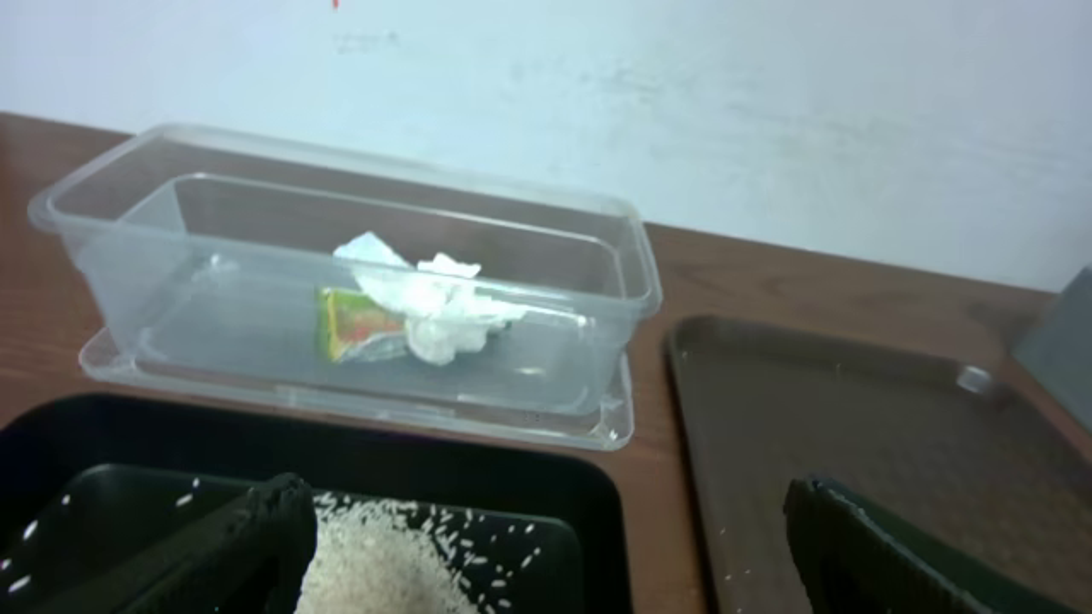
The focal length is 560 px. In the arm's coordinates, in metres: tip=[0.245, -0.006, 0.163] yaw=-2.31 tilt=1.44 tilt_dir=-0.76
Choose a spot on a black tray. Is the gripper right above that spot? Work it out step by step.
Black tray: pixel (111, 451)
Spot straight below the gripper: below the picture
Gap right in the picture ≈ -0.186 m
Gap up in the picture ≈ 0.123 m
Picture right, in the arm's axes = (cos(yaw), sin(yaw)) = (cos(-2.31), sin(-2.31)) = (-0.674, -0.739)
Picture up, in the arm's axes = (-sin(yaw), cos(yaw)) = (0.739, -0.674)
Move = gap right × picture right + gap up × picture up = -0.186 × (-0.674, -0.739) + 0.123 × (0.739, -0.674) = (0.216, 0.055) m
Goal = tip + move = (0.245, -0.006) + (0.216, 0.055) = (0.461, 0.049) m
Distance to move = √(0.216² + 0.055²) = 0.223 m
Lined up (within 0.02 m)? 0.223 ≥ 0.02, so no
